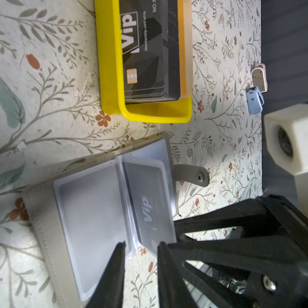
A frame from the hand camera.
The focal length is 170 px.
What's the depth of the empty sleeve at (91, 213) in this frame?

Relative to the camera, the empty sleeve at (91, 213) sits at a depth of 5.3 inches.

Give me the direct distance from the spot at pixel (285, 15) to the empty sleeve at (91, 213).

Straight-line distance, the spot at pixel (285, 15) to the empty sleeve at (91, 213): 28.0 inches.

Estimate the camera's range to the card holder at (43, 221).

The camera sees the card holder at (43, 221) at a depth of 4.4 inches.

